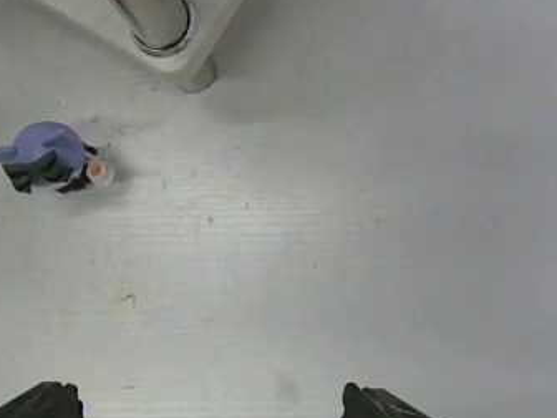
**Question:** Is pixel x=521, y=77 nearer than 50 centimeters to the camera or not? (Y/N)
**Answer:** Y.

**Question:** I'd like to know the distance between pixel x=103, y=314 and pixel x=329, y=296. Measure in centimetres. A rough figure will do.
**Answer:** The vector from pixel x=103, y=314 to pixel x=329, y=296 has a length of 12 centimeters.

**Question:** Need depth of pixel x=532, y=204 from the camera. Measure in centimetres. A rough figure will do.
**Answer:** The distance between the camera and pixel x=532, y=204 comes out to 33 centimeters.

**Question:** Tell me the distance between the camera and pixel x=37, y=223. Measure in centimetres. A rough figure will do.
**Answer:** From the lens, pixel x=37, y=223 is about 36 centimeters away.

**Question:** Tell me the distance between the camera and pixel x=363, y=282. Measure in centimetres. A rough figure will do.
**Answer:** Relative to the camera, pixel x=363, y=282 sits at a depth of 34 centimeters.

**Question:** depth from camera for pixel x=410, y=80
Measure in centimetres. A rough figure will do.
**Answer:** The estimated depth of pixel x=410, y=80 from the camera is 35 centimeters.

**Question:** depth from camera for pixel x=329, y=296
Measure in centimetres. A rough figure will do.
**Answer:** The distance between the camera and pixel x=329, y=296 comes out to 34 centimeters.

